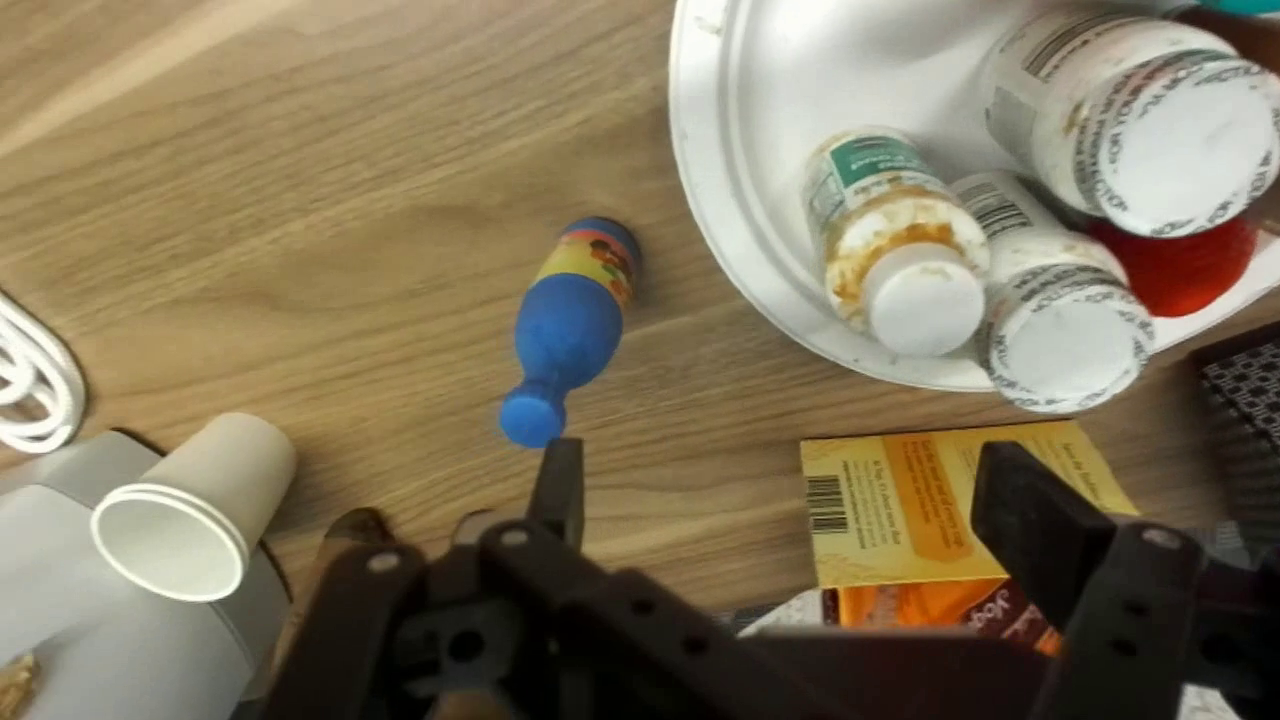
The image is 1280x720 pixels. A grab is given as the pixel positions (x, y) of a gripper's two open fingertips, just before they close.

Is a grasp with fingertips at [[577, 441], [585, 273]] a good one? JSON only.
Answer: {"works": true}

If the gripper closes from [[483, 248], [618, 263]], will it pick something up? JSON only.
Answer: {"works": false, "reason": "misses"}

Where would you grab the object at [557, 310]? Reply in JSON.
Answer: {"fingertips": [[533, 265], [595, 441]]}

